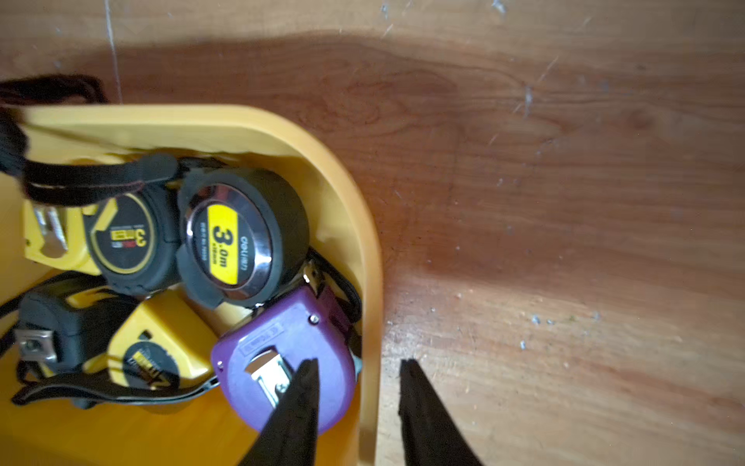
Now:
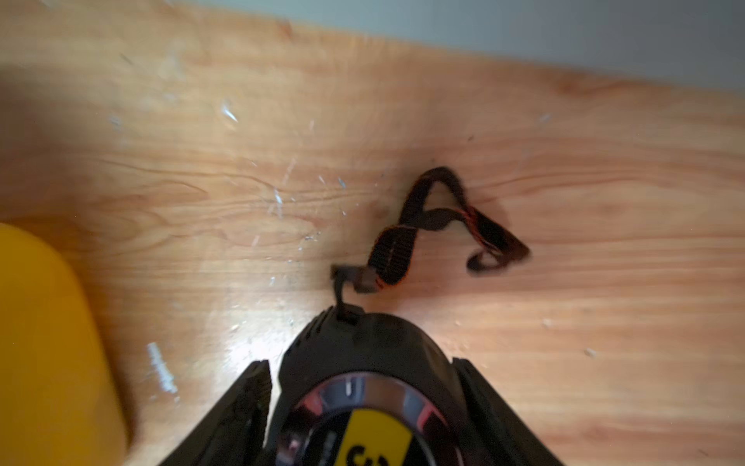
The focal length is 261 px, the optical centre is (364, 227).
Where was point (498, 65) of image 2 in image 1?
out of view
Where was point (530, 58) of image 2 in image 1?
out of view
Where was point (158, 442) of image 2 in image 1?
hidden
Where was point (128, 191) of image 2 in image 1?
[379, 77]
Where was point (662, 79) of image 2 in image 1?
out of view
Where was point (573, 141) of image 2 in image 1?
out of view
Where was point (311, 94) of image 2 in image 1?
out of view
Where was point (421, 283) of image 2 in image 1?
[672, 208]
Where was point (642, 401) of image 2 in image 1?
out of view
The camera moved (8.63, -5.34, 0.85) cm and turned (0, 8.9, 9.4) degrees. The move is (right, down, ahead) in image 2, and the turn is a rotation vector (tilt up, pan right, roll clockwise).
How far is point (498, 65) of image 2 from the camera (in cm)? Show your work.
Match in image 1: out of view, so can't triangulate
Estimated depth ≈ 11.1 cm
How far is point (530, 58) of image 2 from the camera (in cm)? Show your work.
Match in image 1: out of view, so can't triangulate
Estimated depth ≈ 11.1 cm
